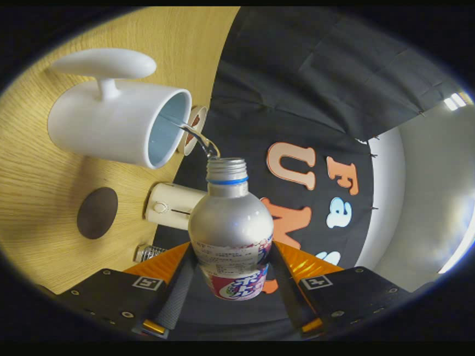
Input: how wide would u say the bottle seen at (231, 225) is
Tell me briefly.
Output: Maybe 2.3 inches.
Input: Estimate, in the real 3D scene, the distance from the bottle seen at (231, 225) to the white cup seen at (107, 123). Tell me briefly.
Output: It comes to 4.0 inches.
